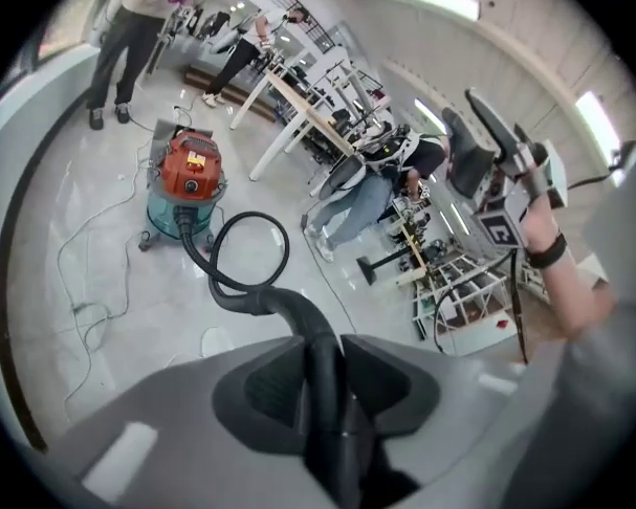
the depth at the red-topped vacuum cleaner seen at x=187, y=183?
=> Roughly 40.2 cm
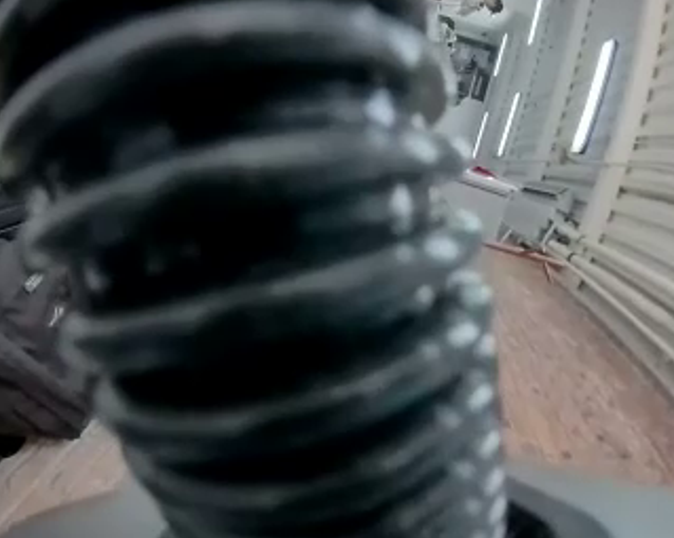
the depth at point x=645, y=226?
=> Roughly 179.4 cm
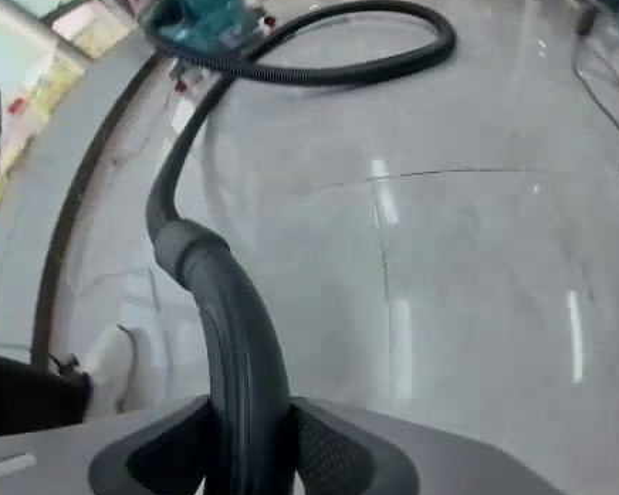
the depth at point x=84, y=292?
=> Roughly 42.6 cm
